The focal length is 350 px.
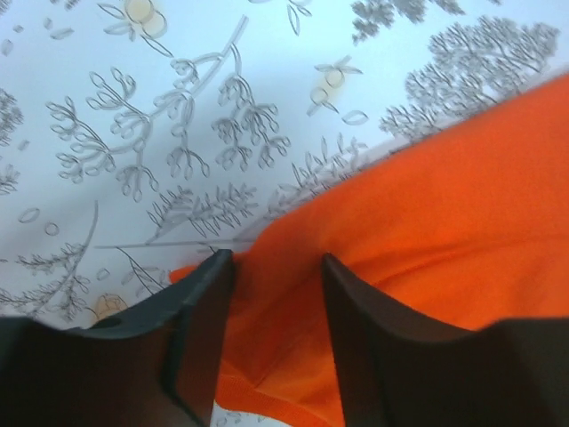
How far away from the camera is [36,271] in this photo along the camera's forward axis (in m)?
0.16

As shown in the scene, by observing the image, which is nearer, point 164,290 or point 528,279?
point 164,290

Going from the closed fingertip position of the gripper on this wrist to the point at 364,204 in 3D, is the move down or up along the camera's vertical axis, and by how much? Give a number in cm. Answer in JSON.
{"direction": "up", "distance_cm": 2.3}

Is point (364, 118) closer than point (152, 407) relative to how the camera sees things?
No

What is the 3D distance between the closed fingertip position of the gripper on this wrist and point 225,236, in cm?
2.4

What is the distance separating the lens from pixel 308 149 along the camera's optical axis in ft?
0.47

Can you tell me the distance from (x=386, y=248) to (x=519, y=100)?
0.245 ft

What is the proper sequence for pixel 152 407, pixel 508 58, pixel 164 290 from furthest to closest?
pixel 508 58
pixel 164 290
pixel 152 407

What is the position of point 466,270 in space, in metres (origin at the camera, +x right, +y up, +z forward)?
(0.077, -0.022, 0.141)

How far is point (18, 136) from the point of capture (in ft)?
0.49

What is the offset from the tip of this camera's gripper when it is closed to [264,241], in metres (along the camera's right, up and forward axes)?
(-0.004, 0.008, -0.006)

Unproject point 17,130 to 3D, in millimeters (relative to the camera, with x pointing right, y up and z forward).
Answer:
(-111, 37, 147)

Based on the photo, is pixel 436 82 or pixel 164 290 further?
pixel 436 82

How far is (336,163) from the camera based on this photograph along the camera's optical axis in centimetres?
14.4

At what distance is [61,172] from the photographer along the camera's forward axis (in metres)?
0.15

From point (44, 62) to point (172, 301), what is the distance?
12.0 centimetres

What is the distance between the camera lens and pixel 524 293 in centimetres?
14.1

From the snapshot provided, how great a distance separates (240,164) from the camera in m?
0.15

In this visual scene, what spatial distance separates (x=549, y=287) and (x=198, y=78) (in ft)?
0.54

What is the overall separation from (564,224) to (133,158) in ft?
0.58

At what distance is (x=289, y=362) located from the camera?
0.15m

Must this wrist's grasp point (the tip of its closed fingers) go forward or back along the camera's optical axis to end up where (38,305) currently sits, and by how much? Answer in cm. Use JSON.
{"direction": "forward", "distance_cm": 1.9}

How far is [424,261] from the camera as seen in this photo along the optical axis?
0.463 ft

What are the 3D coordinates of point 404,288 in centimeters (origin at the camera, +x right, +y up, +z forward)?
(5.2, -3.0, 14.4)

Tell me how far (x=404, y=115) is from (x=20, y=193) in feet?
0.56

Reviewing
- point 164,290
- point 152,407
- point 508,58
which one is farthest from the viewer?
point 508,58

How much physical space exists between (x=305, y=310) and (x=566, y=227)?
10.9cm
